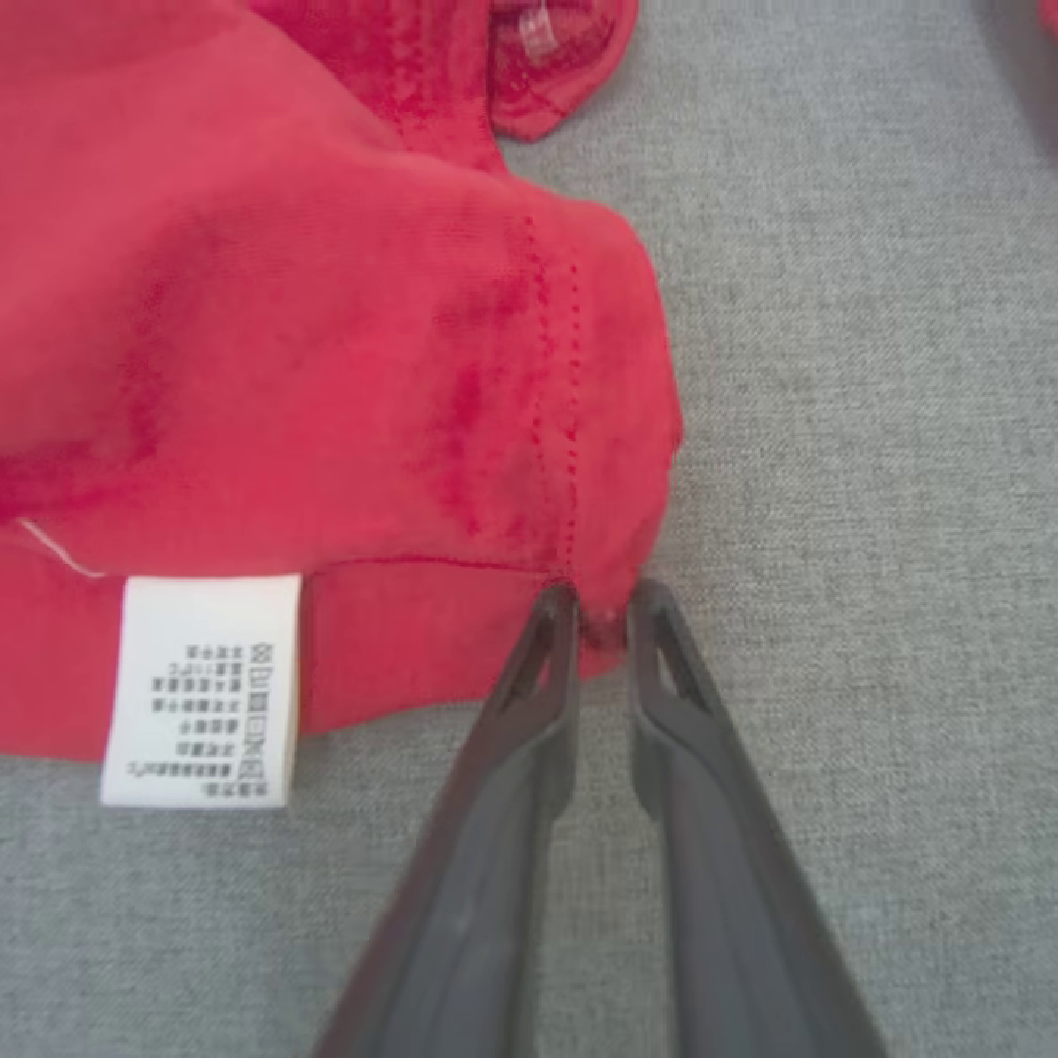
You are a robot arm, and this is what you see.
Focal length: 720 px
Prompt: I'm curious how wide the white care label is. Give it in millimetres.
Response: The span of the white care label from edge to edge is 27 millimeters.

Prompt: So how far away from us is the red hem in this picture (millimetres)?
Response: Looking through the camera, the red hem is about 101 millimeters away.

